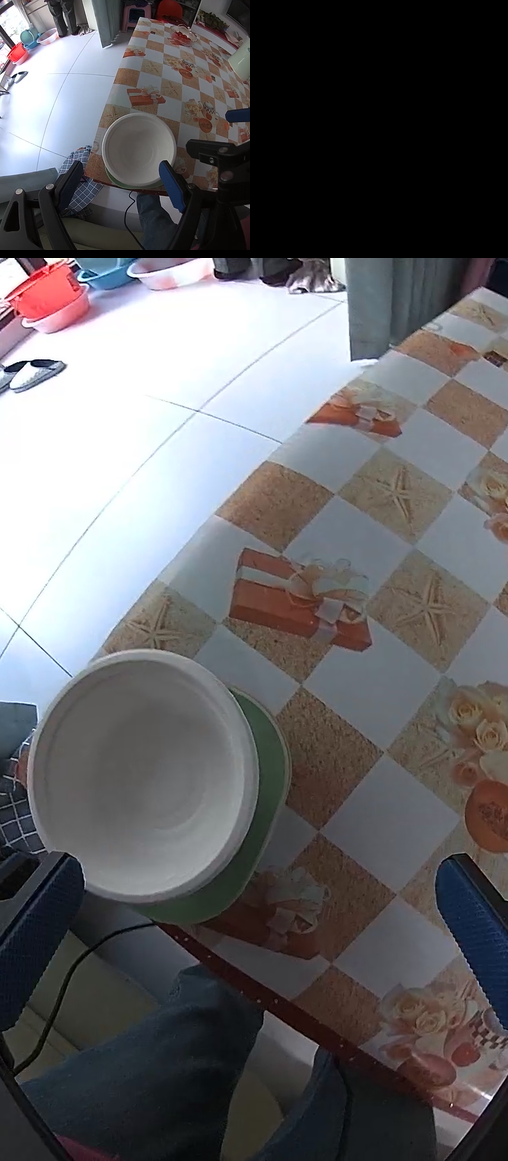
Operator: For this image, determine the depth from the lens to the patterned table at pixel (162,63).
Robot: 346 mm.
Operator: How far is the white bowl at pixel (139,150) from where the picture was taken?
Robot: 239 mm.
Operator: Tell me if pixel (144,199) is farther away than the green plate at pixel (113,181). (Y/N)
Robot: Y.
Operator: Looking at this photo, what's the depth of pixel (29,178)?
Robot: 443 mm.
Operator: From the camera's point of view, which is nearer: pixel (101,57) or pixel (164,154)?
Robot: Pixel (164,154).
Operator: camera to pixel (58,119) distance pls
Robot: 908 mm.
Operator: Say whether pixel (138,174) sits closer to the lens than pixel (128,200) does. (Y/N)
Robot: Y.
